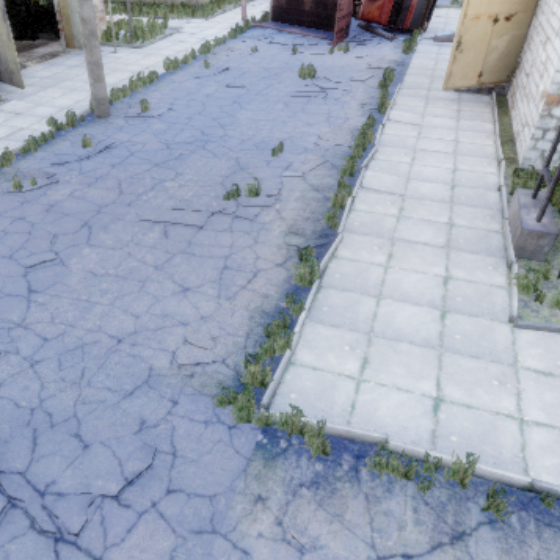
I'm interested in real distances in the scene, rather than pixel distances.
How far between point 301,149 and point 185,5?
2436 centimetres

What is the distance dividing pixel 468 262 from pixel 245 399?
213 inches

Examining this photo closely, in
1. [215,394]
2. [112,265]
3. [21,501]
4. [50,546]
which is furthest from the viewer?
[112,265]

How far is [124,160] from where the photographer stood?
1288 centimetres

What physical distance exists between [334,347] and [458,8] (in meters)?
34.4

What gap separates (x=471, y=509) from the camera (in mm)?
5414

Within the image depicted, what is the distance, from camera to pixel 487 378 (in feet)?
23.3

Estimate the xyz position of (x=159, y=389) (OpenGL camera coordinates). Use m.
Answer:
(-1.64, -1.49, -6.48)

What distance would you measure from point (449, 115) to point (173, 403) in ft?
45.7

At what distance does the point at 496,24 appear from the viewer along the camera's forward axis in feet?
55.5

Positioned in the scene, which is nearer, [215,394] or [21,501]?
[21,501]

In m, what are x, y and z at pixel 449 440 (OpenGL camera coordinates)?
(2.01, -1.96, -6.16)

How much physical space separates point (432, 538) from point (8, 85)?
797 inches

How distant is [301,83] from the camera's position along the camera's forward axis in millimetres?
19275

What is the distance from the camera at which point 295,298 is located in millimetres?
8362

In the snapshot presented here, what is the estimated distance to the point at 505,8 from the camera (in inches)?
660

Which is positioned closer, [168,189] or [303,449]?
[303,449]

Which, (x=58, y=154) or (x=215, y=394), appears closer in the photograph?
(x=215, y=394)

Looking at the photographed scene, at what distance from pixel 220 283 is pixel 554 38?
10.4m

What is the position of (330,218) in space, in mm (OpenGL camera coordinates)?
(954, 1188, -10531)

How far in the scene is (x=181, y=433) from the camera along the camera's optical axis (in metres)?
5.92

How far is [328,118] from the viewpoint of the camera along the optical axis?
16157 millimetres

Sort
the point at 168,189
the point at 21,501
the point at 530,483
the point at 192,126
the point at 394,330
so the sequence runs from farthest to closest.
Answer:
the point at 192,126, the point at 168,189, the point at 394,330, the point at 530,483, the point at 21,501
